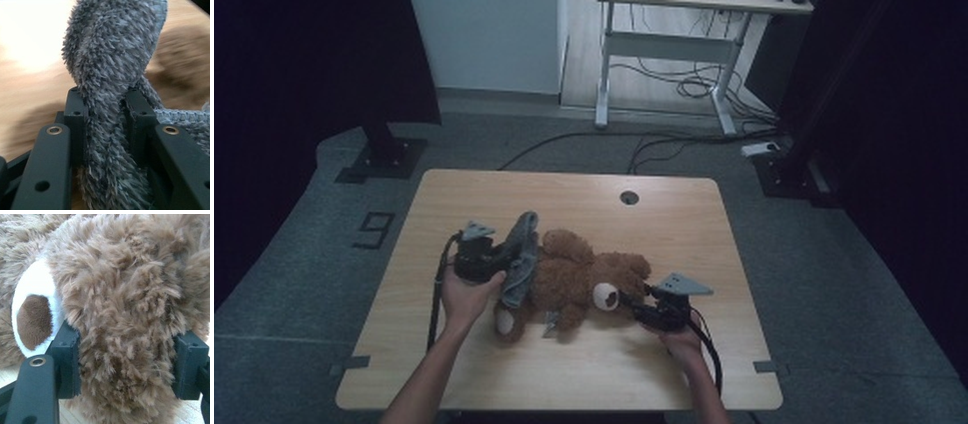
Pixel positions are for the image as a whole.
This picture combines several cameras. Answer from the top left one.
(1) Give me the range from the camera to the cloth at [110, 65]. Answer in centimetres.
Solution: ~9.7 cm
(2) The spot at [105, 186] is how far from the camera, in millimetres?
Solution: ~86 mm
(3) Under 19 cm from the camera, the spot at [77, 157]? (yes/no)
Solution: yes
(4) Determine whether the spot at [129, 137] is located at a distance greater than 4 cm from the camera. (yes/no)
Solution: yes
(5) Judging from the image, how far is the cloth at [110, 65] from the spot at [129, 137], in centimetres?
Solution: ~3.7 cm
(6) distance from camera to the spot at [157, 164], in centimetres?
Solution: ~7.8 cm
